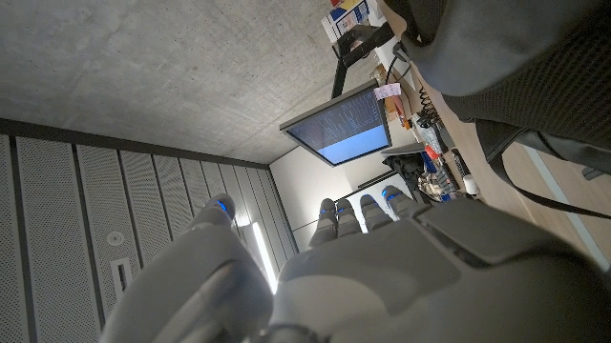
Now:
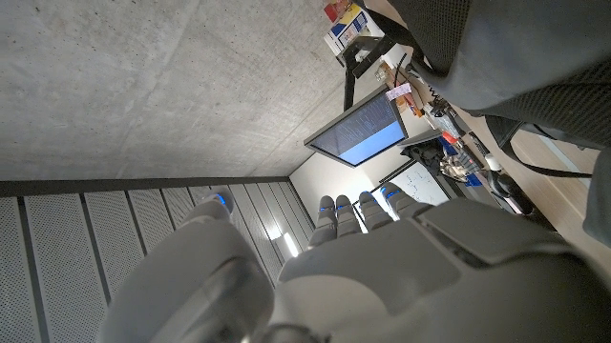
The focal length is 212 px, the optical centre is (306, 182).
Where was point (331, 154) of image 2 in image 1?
[310, 148]
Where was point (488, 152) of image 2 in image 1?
[467, 173]
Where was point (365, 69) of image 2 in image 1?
[357, 58]
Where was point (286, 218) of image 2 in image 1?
[259, 207]
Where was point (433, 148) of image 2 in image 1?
[415, 162]
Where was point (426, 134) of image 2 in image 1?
[409, 147]
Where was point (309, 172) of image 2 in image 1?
[290, 165]
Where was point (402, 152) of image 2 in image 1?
[384, 161]
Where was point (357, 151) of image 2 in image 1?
[338, 150]
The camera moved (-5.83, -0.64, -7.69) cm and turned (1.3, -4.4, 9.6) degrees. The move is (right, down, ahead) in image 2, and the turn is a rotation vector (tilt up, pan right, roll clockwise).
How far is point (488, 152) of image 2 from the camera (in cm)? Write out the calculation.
In image 1: (467, 173)
Lens distortion: small
With the camera's turn undone = (467, 173) rotated by (-1.3, 4.4, -9.6) degrees = (490, 148)
Disparity in y = 148 - 152 = -4 px, too small to triangulate
Estimated depth ≈ 69.9 cm
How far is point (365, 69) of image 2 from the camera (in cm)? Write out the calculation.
In image 1: (357, 58)
Lens distortion: small, but non-square pixels can throw off triangulation
Estimated depth ≈ 75.9 cm
